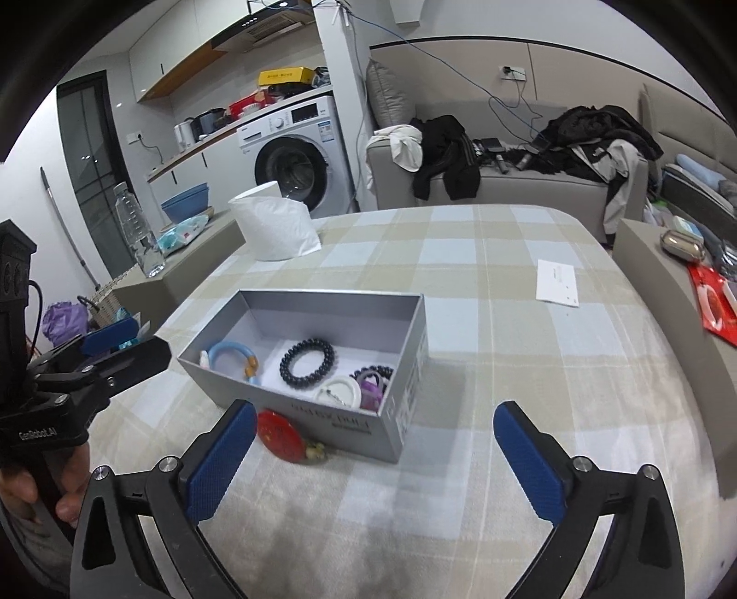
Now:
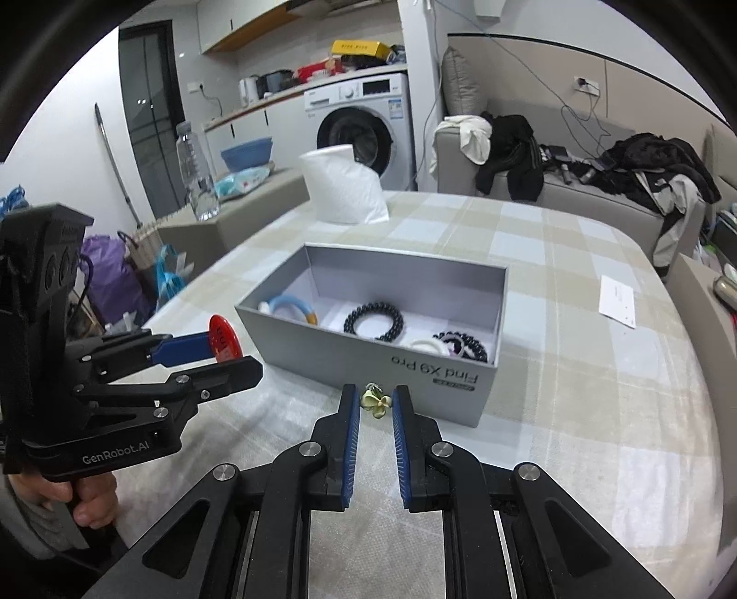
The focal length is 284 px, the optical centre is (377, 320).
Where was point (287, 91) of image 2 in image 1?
[221, 130]
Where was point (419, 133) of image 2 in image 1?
[352, 152]
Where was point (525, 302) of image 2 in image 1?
[457, 306]
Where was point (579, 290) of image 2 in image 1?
[513, 281]
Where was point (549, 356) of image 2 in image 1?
[484, 356]
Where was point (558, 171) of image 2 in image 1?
[493, 163]
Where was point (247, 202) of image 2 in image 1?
[190, 253]
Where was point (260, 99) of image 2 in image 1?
[197, 142]
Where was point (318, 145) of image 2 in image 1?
[256, 181]
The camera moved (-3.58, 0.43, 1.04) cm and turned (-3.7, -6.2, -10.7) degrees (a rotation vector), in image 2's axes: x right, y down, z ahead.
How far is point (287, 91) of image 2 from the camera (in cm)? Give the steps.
Match in image 1: (221, 130)
Lens distortion: too large to triangulate
Depth ≈ 124.6 cm
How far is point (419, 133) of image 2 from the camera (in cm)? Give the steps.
Match in image 1: (352, 152)
Lens distortion: too large to triangulate
Depth ≈ 118.8 cm
